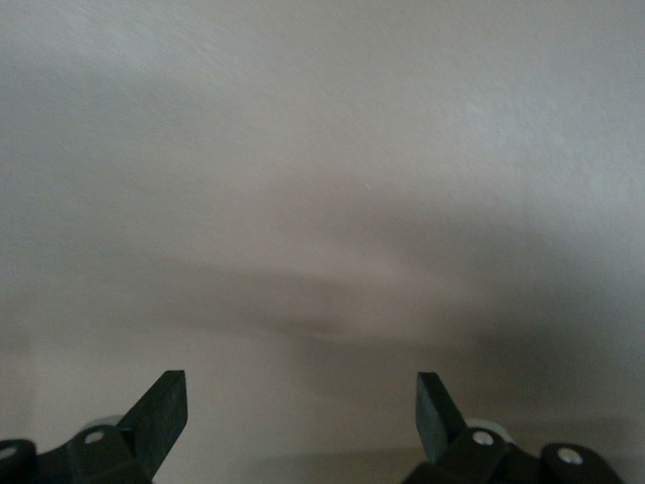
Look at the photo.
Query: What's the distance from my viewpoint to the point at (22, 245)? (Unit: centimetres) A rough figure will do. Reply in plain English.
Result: Around 19 centimeters.
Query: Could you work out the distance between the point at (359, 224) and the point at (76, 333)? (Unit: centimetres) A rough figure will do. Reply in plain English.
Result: 16 centimeters or so.
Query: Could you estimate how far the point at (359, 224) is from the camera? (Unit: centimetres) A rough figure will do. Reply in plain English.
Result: Around 19 centimeters.
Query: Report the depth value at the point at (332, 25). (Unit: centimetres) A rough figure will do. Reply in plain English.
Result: Looks like 17 centimeters.
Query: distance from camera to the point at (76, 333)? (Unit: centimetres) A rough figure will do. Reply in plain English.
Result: 21 centimeters, roughly.
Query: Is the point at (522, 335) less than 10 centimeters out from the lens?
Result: no
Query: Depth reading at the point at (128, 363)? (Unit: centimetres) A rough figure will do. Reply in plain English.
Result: Its depth is about 21 centimeters.
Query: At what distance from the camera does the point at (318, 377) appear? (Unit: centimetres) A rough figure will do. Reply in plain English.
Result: Its depth is about 22 centimeters.
